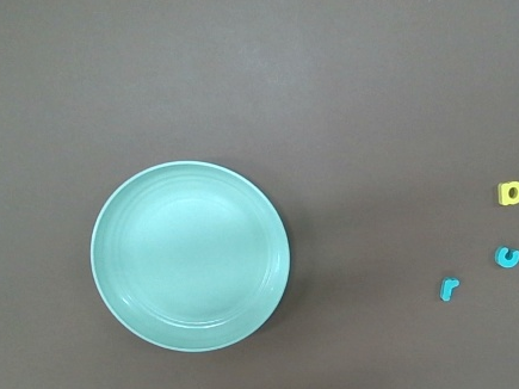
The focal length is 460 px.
For a 3.3 inches opening, is the green plate narrow enough? Write 1 for yes and 0 for no.
Answer:
0
For this image, determine the depth of the green plate. Reply in plain English.
Answer:
The depth is 19.0 inches.
